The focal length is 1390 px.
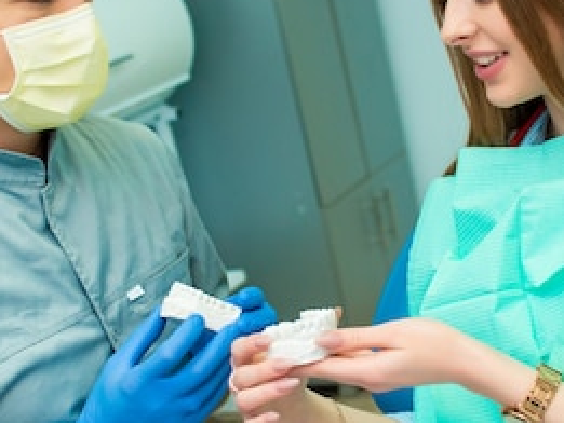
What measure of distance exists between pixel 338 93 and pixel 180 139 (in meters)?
0.48

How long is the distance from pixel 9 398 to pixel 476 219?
51 centimetres

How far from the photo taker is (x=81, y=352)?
4.66ft

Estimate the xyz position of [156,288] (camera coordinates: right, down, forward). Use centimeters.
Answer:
(-14, 8, 152)

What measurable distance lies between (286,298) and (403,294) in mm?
2442

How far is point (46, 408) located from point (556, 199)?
1.80 ft

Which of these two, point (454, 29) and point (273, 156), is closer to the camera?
point (454, 29)

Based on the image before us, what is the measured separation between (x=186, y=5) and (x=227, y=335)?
8.52 feet

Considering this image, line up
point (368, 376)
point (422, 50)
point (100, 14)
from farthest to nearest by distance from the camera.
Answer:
1. point (422, 50)
2. point (100, 14)
3. point (368, 376)

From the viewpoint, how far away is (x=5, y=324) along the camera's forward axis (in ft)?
4.52

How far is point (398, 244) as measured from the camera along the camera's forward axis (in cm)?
430

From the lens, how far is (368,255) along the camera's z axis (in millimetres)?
4107

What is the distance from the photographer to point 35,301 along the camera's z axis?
4.61 feet

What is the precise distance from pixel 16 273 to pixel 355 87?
9.22ft

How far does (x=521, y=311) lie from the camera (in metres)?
1.36

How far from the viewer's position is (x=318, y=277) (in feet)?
12.8

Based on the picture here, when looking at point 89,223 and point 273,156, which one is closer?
point 89,223

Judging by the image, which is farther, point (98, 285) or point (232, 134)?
point (232, 134)

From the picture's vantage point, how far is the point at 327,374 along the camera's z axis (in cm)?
129

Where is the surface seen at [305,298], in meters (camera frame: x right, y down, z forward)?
(0.07, 0.25, 3.92)

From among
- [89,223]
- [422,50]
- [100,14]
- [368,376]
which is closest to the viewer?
[368,376]

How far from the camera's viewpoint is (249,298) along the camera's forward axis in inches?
58.8

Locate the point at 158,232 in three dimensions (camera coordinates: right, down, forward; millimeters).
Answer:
(-138, 23, 1555)
